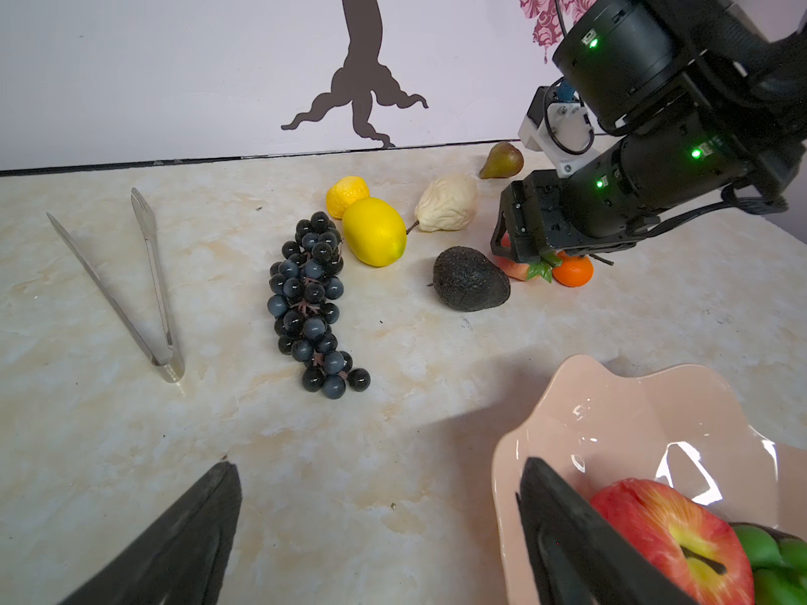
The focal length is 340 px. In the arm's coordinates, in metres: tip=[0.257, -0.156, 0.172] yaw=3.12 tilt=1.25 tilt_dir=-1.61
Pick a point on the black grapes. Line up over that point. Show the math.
Black grapes: at (310, 304)
Where the gripper would land: (357, 574)
Error right in the picture ≈ -0.048 m
Error up in the picture ≈ 0.175 m
Picture right, in the arm's axes = (cos(yaw), sin(yaw)) = (cos(3.12), sin(3.12)) = (-1.000, 0.022)
Picture up, in the arm's axes = (-sin(yaw), cos(yaw)) = (-0.022, -1.000)
Move = error right · picture right + error up · picture up = -0.048 · (-1.000, 0.022) + 0.175 · (-0.022, -1.000) = (0.044, -0.176) m
Goal = tip + move = (0.257, -0.156) + (0.044, -0.176) = (0.301, -0.332) m
Length of the move = √(0.044² + (-0.176)²) = 0.181 m
Lined up before the move (within 0.02 m)? 0.181 ≥ 0.02, so no
